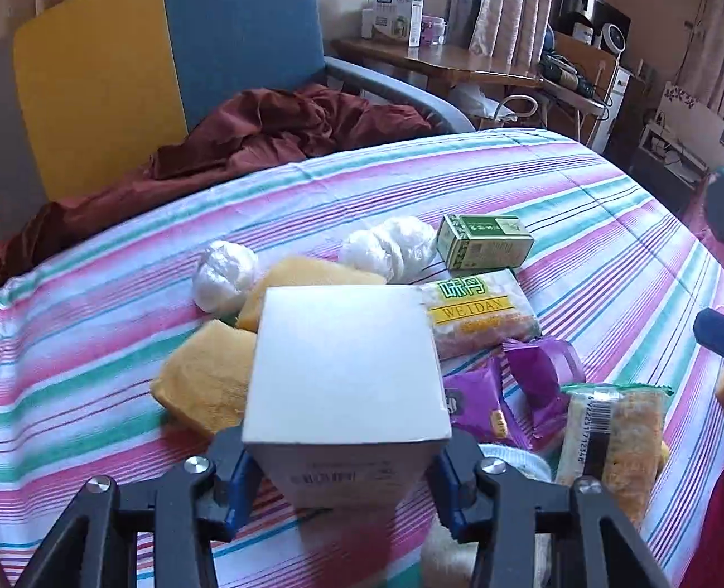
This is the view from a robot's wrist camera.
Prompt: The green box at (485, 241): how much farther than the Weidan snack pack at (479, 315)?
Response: Roughly 3.8 centimeters.

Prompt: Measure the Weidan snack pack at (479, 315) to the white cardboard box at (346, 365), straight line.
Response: Around 13.5 centimeters, point to point.

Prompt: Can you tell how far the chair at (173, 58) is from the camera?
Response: Close to 53.4 centimeters.

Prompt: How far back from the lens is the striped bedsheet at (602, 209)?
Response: Roughly 35.8 centimeters.

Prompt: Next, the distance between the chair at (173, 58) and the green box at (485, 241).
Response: 74.8 centimeters

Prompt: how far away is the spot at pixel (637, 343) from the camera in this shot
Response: I'd say 21.8 centimeters.

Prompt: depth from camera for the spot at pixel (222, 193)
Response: 29.9 centimeters, roughly.

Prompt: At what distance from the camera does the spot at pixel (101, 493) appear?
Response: 5.5 centimeters, roughly.

